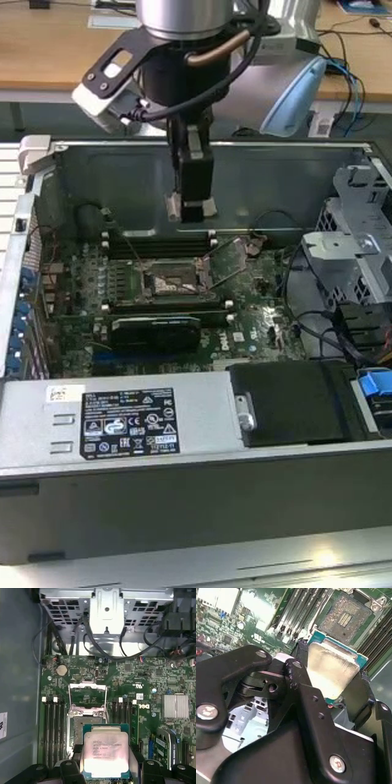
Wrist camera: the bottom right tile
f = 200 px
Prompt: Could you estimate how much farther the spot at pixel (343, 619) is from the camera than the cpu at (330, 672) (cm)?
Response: Around 11.3 cm, I think.

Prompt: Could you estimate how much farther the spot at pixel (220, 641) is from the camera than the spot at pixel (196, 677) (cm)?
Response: Around 23.4 cm, I think.

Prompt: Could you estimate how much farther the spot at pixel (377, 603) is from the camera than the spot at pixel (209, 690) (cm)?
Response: Around 17.0 cm, I think.

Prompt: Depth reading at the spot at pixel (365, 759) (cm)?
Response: Looks like 7.8 cm.

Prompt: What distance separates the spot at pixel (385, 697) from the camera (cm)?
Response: 26.0 cm.

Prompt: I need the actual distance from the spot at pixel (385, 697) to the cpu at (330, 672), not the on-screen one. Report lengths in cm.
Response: About 15.2 cm apart.

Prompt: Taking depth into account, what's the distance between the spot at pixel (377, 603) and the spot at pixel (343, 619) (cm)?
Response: roughly 4.7 cm

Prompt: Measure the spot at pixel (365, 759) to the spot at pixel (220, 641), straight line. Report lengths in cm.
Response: The distance is about 28.4 cm.

